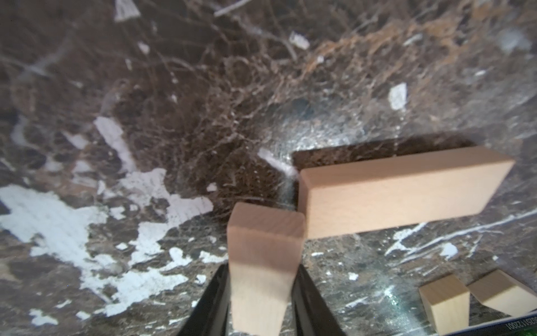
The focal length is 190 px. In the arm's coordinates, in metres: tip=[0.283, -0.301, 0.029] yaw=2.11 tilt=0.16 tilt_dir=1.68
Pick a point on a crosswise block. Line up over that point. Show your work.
Crosswise block: at (444, 294)
Spot straight below the gripper: (263, 274)
Gap right in the image: about 0.146 m
Gap up in the image: about -0.064 m
Image right, in the arm's axes = (cos(yaw), sin(yaw)) = (cos(2.11), sin(2.11)) = (-0.513, 0.858)
Image up, in the arm's axes = (-sin(yaw), cos(yaw)) = (-0.858, -0.513)
Move = gap right * image right + gap up * image up = 0.146 * (-0.513, 0.858) + (-0.064) * (-0.858, -0.513) = (-0.020, 0.158) m
Goal = tip + move = (0.283, -0.301) + (-0.020, 0.158) = (0.263, -0.143) m
Distance to move = sqrt((-0.020)^2 + 0.158^2) = 0.159 m
Lined up before the move (within 0.02 m)? 0.159 >= 0.02, so no
